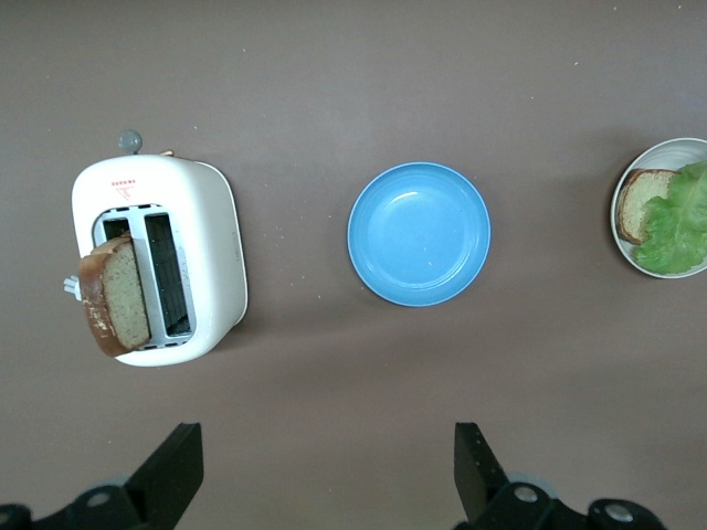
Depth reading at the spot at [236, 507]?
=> 66.3 cm.
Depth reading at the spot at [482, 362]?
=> 64.8 cm.
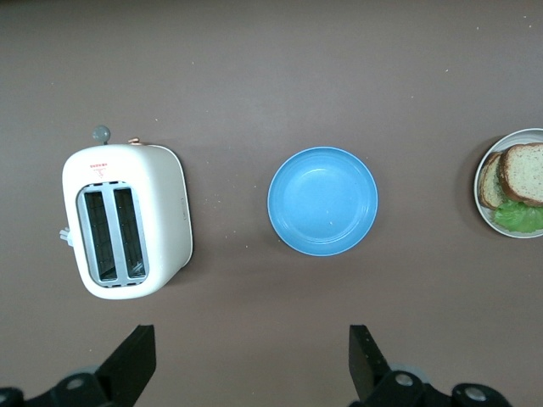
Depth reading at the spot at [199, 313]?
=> 64.8 cm.
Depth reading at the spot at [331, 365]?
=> 66.2 cm.
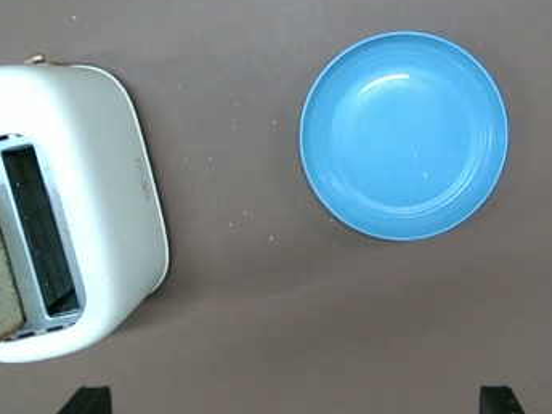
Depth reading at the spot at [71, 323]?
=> 49.2 cm.
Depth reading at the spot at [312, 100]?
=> 58.2 cm.
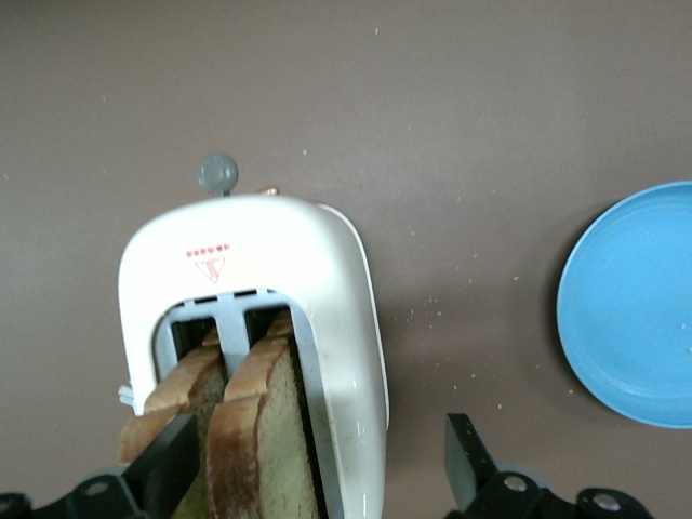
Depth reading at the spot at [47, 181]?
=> 39.6 cm.
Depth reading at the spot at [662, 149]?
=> 34.9 cm.
